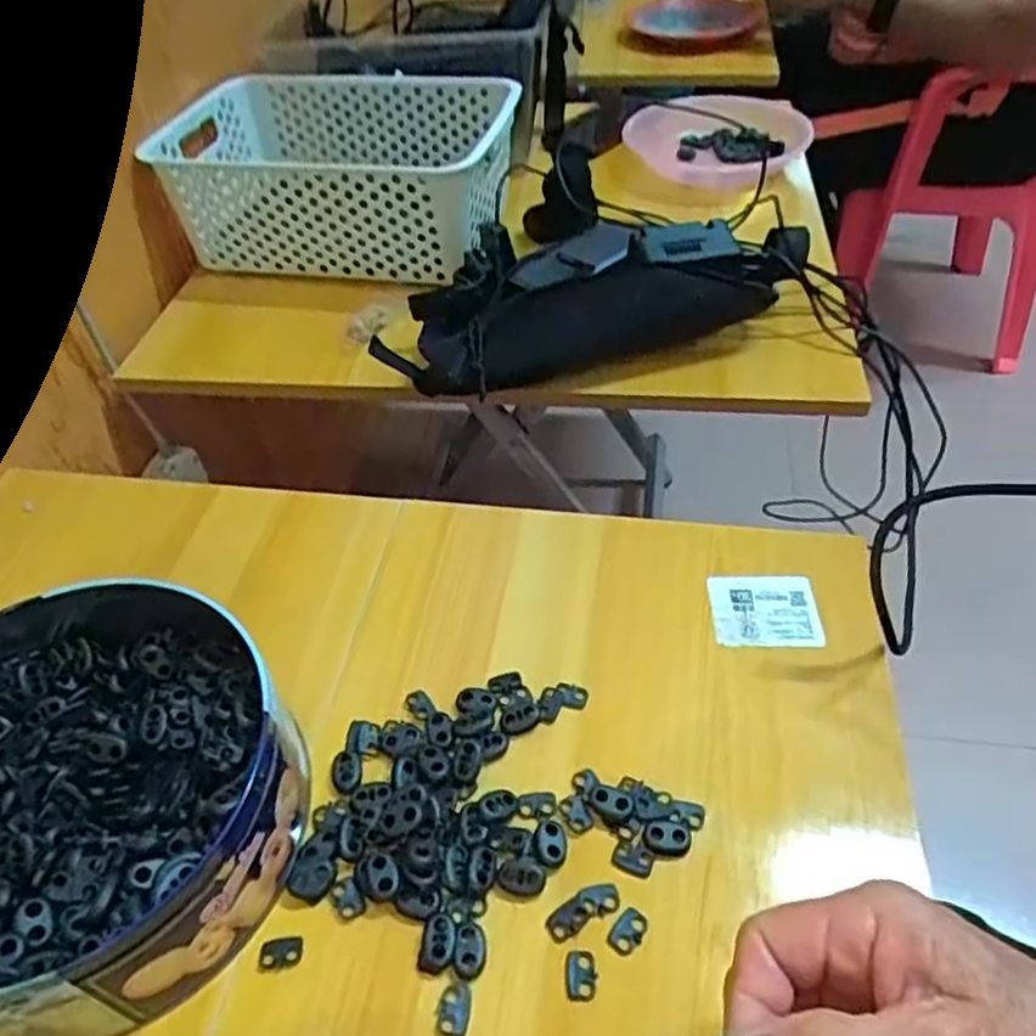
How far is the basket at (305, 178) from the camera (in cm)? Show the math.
Edges: (133, 155), (508, 167)
Actual size ≈ 36.8 cm
Size in pixels = √((508 - 133)² + (167 - 155)²) = 375 px
Focal length ≈ 800 px
Distance = focal length · actual size / size in pixels = 800 · 36.8 / 375 = 78.5 cm
